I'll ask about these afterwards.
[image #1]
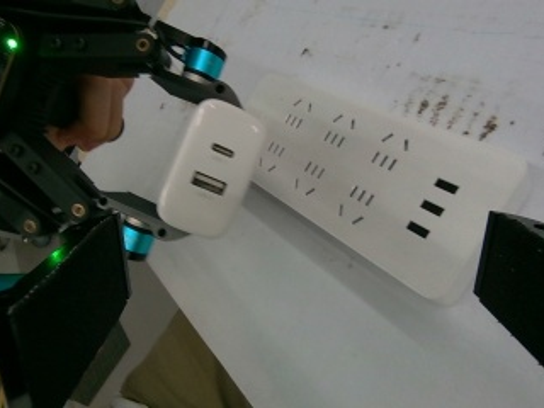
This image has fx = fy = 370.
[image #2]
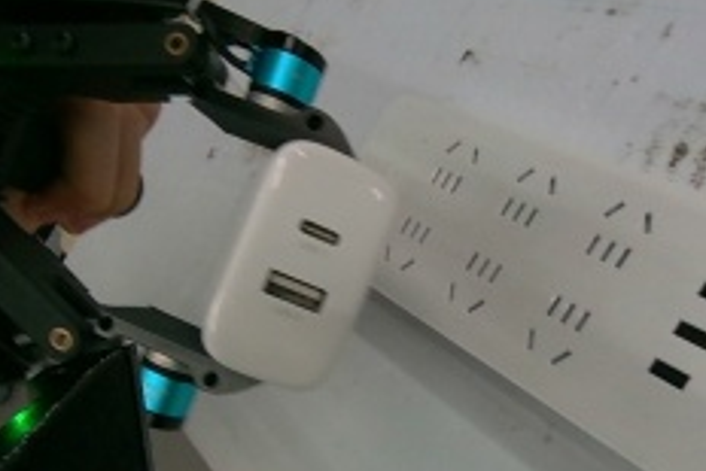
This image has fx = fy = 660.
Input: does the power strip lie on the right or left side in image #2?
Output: right
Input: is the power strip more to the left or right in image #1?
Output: right
